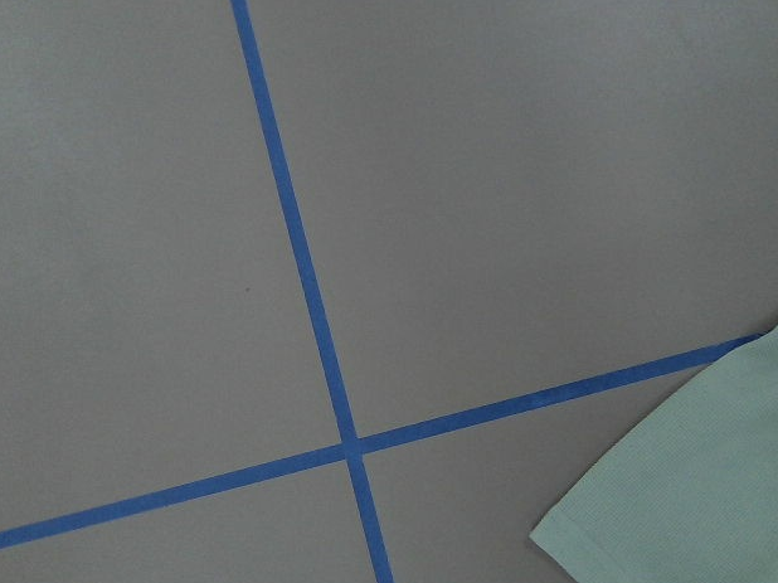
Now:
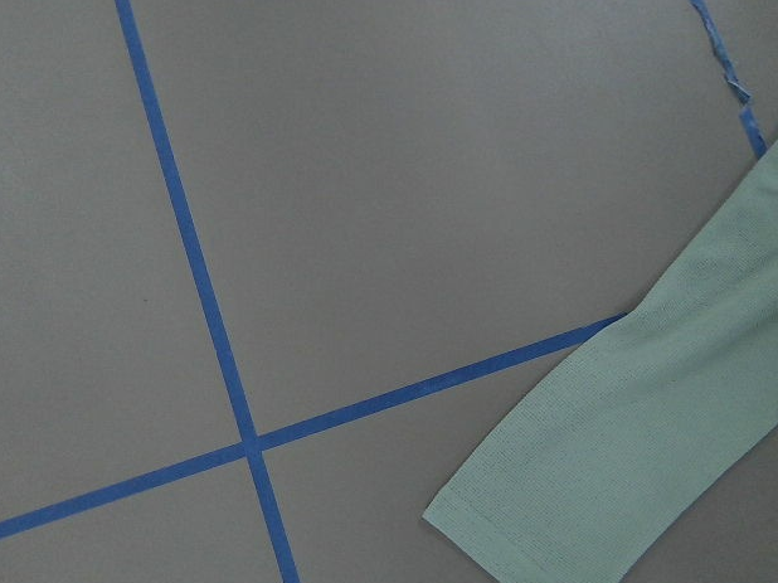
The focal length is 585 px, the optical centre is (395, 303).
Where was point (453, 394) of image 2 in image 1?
[567, 409]
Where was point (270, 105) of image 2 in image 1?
[384, 88]
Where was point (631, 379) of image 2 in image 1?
[764, 406]
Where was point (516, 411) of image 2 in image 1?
[636, 432]
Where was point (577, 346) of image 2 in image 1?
[705, 366]
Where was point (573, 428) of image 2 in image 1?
[697, 455]
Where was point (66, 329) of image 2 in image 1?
[166, 314]
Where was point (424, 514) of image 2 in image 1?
[532, 534]
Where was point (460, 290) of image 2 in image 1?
[579, 297]
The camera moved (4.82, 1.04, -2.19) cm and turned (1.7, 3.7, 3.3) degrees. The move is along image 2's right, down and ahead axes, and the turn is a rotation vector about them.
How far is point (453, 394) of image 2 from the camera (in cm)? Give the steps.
In image 1: (567, 409)
Lens distortion: small
Corrected for the turn = (567, 409) rotated by (-1.7, -3.7, -3.3) degrees = (534, 416)
Parallax in x = 534 − 453 = 81 px
Pixels from centre = 534 − 395 = 139 px
Depth = (focal length × move right − pixels from centre × move ahead) ÷ parallax = (585 × 4.82 − 139 × (-2.19)) ÷ 81 = (2819.7 − (-304.41)) ÷ 81 = 3124.11 ÷ 81 = 38.6 cm
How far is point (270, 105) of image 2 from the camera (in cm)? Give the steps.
In image 1: (384, 88)
Lens distortion: small
Corrected for the turn = (384, 88) rotated by (-1.7, -3.7, -3.3) degrees = (335, 109)
Parallax in x = 335 − 270 = 65 px
Pixels from centre = 335 − 395 = -60 px
Depth = (focal length × move right − pixels from centre × move ahead) ÷ parallax = (585 × 4.82 − (-60) × (-2.19)) ÷ 65 = (2819.7 − 131.4) ÷ 65 = 2688.3 ÷ 65 = 41.4 cm
